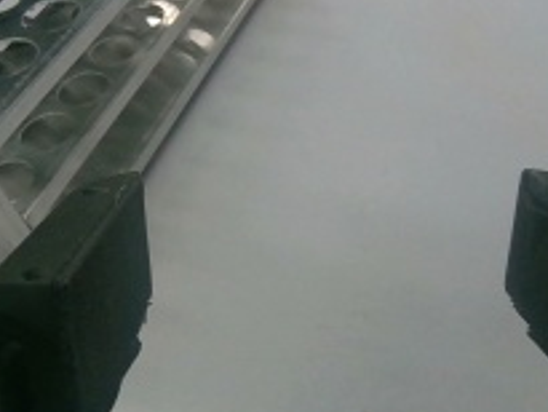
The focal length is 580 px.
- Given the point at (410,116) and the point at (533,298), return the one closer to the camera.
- The closer one is the point at (533,298).
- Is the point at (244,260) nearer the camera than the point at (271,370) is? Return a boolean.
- False
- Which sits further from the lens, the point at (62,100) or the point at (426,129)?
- The point at (426,129) sits farther back.
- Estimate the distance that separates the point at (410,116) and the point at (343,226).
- Around 6.7 centimeters, point to point.
